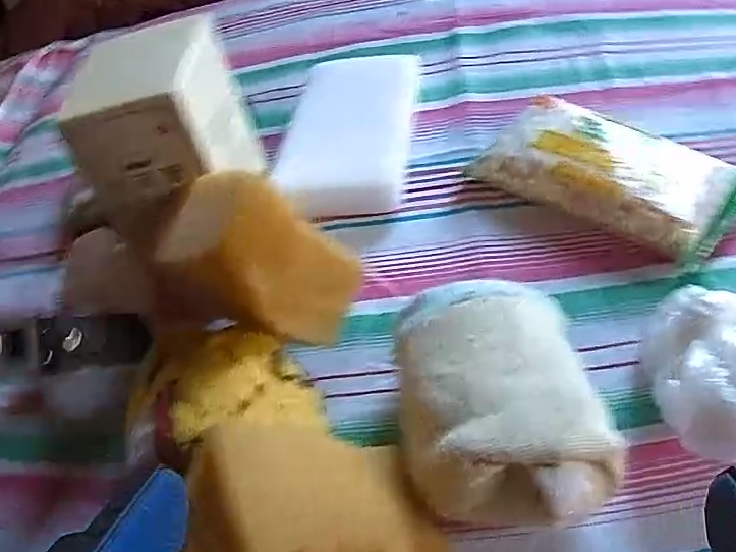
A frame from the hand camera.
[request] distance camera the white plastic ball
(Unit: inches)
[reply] 6.6 in
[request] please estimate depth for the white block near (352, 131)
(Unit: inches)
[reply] 10.7 in
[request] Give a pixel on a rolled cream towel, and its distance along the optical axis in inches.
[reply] (500, 406), 6.3 in
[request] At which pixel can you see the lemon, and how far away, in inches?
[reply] The camera can't see the lemon from here.
